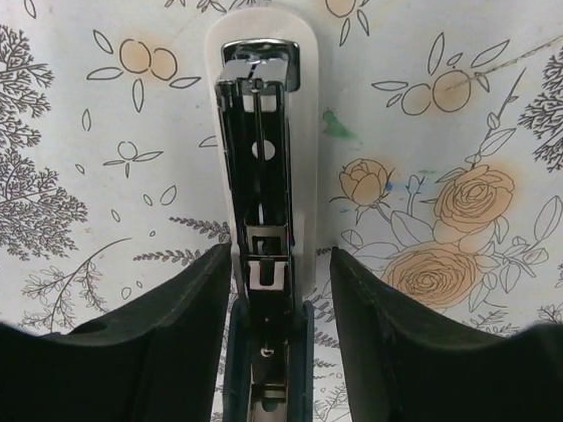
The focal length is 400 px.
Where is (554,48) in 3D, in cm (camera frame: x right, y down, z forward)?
(7.4, -4.4, 10.5)

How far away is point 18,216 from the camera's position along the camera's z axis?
14.7cm

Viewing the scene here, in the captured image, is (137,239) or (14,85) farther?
(137,239)

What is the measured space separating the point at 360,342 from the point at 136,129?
0.300 ft

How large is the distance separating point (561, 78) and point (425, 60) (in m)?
0.04

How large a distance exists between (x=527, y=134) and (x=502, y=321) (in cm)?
9.6

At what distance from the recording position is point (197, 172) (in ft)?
0.44

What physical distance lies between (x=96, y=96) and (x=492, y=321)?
18.3 cm

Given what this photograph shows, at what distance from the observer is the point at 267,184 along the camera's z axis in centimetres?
10.6

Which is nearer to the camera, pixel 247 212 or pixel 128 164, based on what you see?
pixel 247 212

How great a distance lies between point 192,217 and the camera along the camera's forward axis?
0.14 m

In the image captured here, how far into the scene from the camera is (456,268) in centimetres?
15.7

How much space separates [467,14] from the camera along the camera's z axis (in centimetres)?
10.1

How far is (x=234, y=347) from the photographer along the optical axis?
0.13 meters

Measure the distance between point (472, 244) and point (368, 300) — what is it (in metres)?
0.08

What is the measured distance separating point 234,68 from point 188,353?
68 millimetres

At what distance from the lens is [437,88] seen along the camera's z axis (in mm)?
113

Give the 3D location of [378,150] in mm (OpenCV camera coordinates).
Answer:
(31, -19, 126)

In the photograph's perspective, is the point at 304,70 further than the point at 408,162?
No

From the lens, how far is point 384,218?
0.14 meters

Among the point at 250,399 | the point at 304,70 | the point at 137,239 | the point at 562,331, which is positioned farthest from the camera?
the point at 137,239

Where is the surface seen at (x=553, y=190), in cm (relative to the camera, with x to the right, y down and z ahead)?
(9.4, -0.7, 13.3)

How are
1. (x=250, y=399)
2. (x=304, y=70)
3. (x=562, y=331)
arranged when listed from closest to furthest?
(x=562, y=331), (x=304, y=70), (x=250, y=399)
